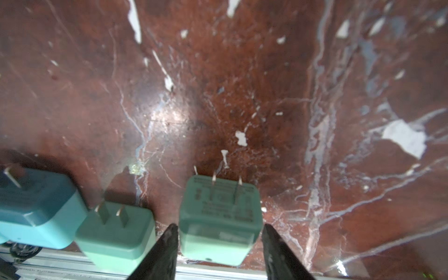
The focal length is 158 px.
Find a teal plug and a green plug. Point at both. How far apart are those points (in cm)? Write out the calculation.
Teal plug: pixel (36, 206), depth ≈ 8.7 cm
Green plug: pixel (219, 213), depth ≈ 7.4 cm
Offset across the image ≈ 10.1 cm
Depth offset = 8.7 − 7.4 = 1.3 cm
Straight-line distance = √(offset across the image² + depth offset²) = √(10.1² + 1.3²) = 10.2 cm
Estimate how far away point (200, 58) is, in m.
0.061
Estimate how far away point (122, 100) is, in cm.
7.3
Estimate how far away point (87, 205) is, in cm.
12.2
